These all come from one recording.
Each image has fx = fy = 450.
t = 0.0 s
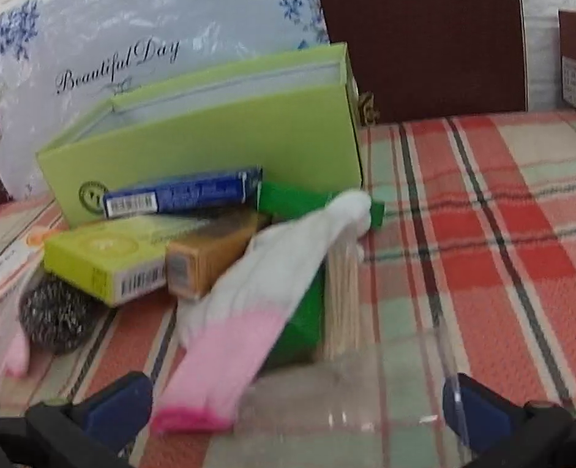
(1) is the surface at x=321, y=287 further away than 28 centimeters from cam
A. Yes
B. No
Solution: B
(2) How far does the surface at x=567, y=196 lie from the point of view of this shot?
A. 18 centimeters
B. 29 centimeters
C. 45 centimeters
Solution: B
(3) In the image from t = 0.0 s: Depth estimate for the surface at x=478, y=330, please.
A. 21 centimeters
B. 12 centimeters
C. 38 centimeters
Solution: A
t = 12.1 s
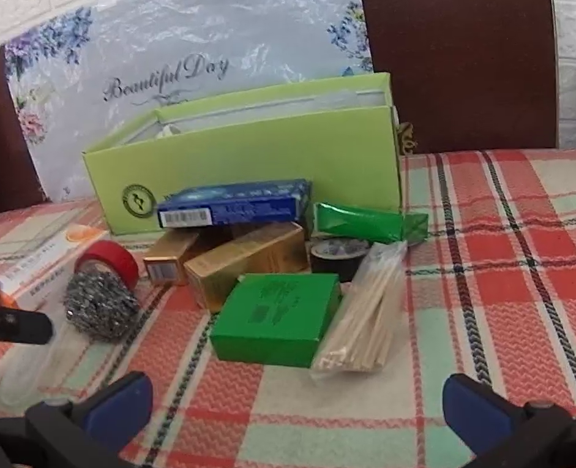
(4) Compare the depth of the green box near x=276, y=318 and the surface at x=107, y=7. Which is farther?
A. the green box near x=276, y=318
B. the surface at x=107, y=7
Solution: B
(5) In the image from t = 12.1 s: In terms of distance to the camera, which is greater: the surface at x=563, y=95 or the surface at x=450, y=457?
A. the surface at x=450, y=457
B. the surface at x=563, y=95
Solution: B
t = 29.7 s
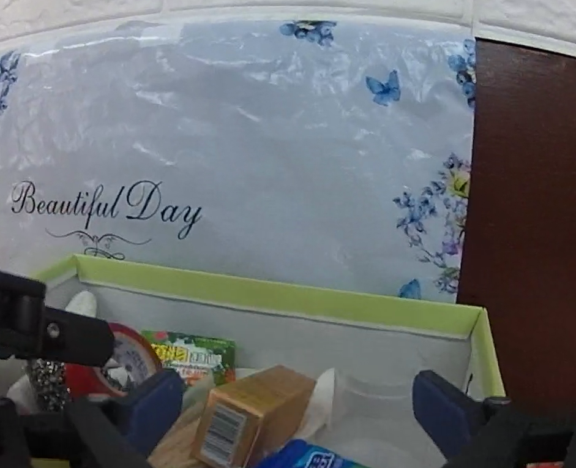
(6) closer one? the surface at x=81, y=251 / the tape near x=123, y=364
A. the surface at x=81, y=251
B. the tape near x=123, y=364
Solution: B
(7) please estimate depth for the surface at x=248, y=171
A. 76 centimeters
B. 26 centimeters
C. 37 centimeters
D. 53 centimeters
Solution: B
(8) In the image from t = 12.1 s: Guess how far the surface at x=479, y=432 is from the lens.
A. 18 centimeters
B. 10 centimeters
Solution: B
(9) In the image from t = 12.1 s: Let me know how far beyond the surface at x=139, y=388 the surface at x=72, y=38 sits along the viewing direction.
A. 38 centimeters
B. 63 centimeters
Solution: A
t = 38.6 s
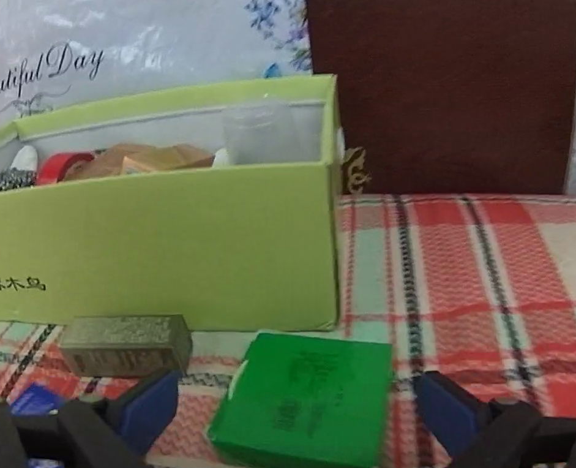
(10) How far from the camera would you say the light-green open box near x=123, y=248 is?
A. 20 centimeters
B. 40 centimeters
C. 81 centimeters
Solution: A
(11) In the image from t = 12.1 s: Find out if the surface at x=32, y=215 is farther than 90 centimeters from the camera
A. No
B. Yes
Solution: A
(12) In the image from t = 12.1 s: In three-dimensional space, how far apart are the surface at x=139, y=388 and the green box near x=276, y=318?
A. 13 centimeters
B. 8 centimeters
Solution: A
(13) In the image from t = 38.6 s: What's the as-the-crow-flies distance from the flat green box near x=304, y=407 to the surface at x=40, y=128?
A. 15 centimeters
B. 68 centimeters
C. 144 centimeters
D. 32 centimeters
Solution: D
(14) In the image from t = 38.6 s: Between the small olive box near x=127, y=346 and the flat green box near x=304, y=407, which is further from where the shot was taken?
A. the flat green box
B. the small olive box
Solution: B
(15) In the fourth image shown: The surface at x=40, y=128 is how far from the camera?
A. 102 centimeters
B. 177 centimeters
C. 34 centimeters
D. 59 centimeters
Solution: C
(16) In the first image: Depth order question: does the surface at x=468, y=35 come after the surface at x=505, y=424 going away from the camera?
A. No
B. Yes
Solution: B
